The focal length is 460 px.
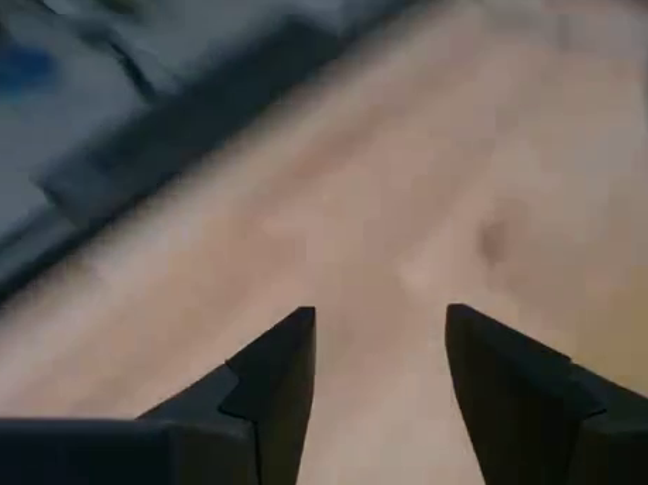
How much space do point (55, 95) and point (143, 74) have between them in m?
0.352

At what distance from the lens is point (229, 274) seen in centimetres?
35.2

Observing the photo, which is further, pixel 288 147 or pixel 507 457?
pixel 288 147

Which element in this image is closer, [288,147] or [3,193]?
[288,147]

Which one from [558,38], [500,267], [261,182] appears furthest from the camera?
[558,38]

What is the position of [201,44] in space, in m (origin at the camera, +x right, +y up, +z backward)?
(-0.548, 0.887, -2.073)

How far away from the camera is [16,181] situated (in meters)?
1.602

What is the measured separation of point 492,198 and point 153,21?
7.494 ft

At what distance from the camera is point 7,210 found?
4.994 feet

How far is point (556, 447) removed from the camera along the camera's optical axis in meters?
0.060

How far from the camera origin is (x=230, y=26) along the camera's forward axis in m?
2.158

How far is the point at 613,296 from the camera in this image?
1.062 ft

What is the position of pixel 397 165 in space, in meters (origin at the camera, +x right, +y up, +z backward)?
(0.067, 0.070, -0.415)

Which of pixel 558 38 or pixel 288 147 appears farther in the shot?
pixel 558 38

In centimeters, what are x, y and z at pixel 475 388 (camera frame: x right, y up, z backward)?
(2.9, -2.8, -8.6)

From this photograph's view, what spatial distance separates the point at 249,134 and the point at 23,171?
1544 mm

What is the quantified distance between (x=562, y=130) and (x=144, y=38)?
7.036 ft

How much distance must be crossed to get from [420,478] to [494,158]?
284 millimetres

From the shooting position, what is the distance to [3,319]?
33.3cm

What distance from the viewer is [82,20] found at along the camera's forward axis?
223.1cm

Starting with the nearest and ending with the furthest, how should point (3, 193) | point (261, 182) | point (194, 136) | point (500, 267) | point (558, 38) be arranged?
point (500, 267) → point (261, 182) → point (558, 38) → point (194, 136) → point (3, 193)

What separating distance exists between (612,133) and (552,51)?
14.5 centimetres

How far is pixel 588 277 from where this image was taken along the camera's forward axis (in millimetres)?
335
